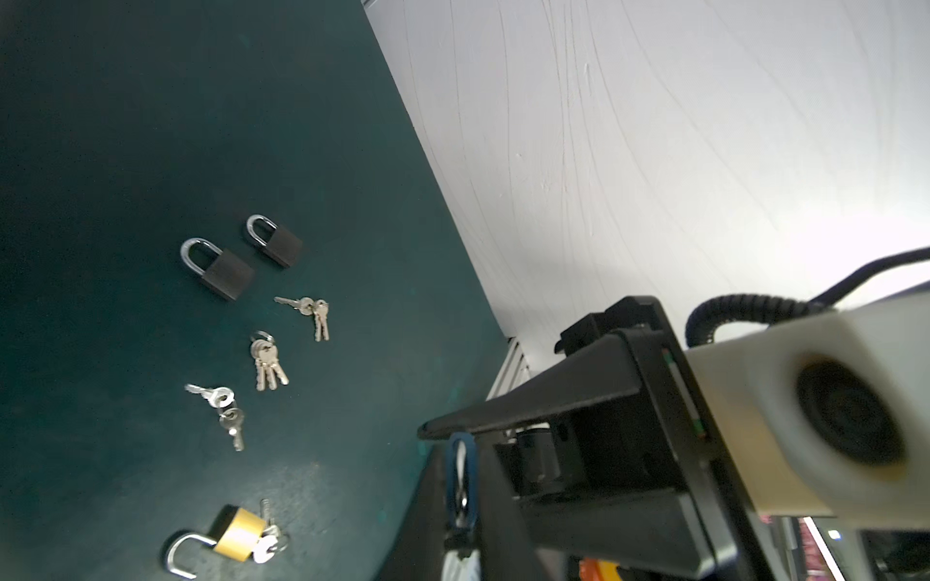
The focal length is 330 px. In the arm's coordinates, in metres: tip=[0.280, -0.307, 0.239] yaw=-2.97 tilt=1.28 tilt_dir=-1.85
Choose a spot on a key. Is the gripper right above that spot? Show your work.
Key: at (321, 307)
Where the gripper would land: (149, 489)
Error right in the picture ≈ 0.081 m
Error up in the picture ≈ 0.153 m
Picture right, in the arm's axes = (cos(yaw), sin(yaw)) = (cos(-2.97), sin(-2.97)) = (-0.985, -0.171)
Picture up, in the arm's axes = (-sin(yaw), cos(yaw)) = (0.171, -0.985)
Move = error right × picture right + error up × picture up = 0.081 × (-0.985, -0.171) + 0.153 × (0.171, -0.985) = (-0.054, -0.165) m
Target = tip + move = (0.280, -0.307) + (-0.054, -0.165) = (0.226, -0.472) m
Distance to move = √((-0.054)² + (-0.165)²) = 0.174 m
Lined up (within 0.02 m)? 0.174 ≥ 0.02, so no
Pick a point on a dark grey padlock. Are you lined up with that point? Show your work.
Dark grey padlock: at (227, 275)
Where the gripper would land: (149, 489)
Error right in the picture ≈ -0.009 m (measured parallel to the ground, though from here the point appears right of the landing spot)
Error up in the picture ≈ 0.139 m
Picture right, in the arm's axes = (cos(yaw), sin(yaw)) = (cos(-2.97), sin(-2.97)) = (-0.985, -0.171)
Picture up, in the arm's axes = (-sin(yaw), cos(yaw)) = (0.171, -0.985)
Move = error right × picture right + error up × picture up = -0.009 × (-0.985, -0.171) + 0.139 × (0.171, -0.985) = (0.033, -0.135) m
Target = tip + move = (0.280, -0.307) + (0.033, -0.135) = (0.313, -0.442) m
Distance to move = √(0.033² + (-0.135)²) = 0.139 m
Lined up (within 0.02 m)? 0.139 ≥ 0.02, so no
